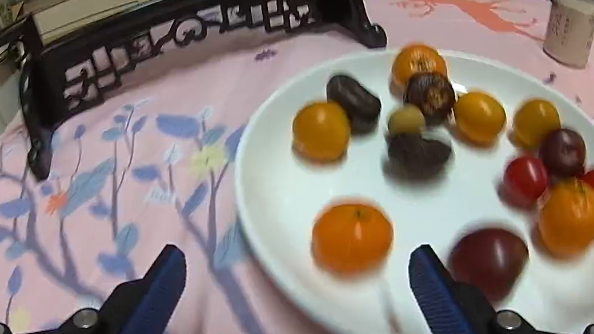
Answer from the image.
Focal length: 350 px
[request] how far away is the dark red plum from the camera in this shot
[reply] About 0.125 meters.
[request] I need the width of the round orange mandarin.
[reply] About 0.038 meters.
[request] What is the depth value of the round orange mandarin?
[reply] About 0.151 meters.
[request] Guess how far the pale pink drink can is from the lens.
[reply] About 0.289 meters.
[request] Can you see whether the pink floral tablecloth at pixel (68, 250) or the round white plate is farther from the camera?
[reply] The pink floral tablecloth.
